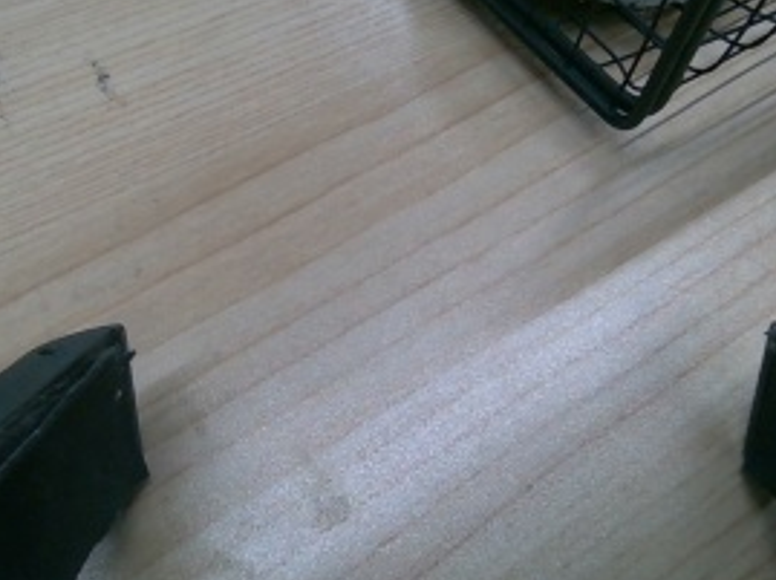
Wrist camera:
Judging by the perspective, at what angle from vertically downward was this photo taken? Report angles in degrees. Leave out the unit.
28
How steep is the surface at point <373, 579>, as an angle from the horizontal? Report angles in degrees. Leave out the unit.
0
